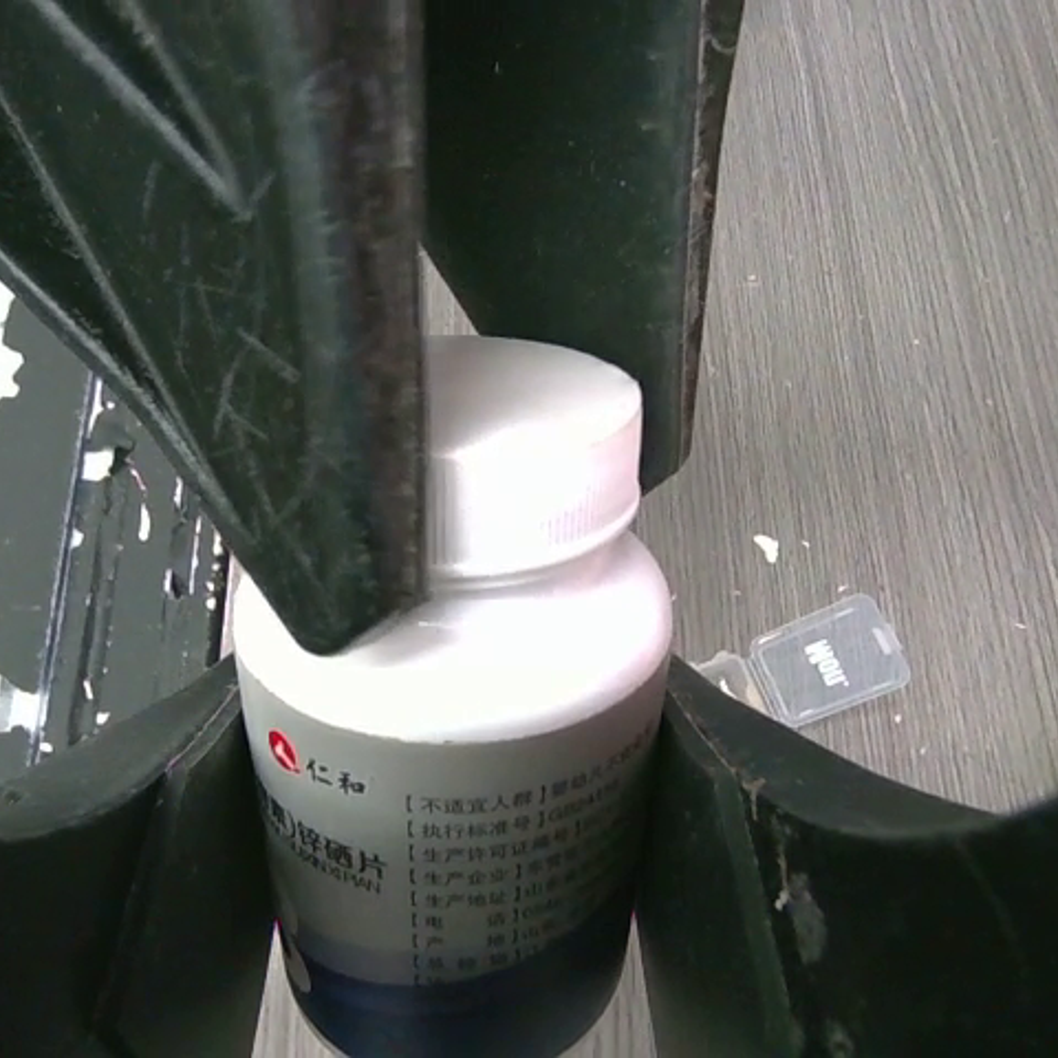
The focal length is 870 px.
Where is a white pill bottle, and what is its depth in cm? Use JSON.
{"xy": [448, 728], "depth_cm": 8.3}
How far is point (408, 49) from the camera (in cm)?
5.7
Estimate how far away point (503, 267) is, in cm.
10.3
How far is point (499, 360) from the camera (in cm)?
9.5
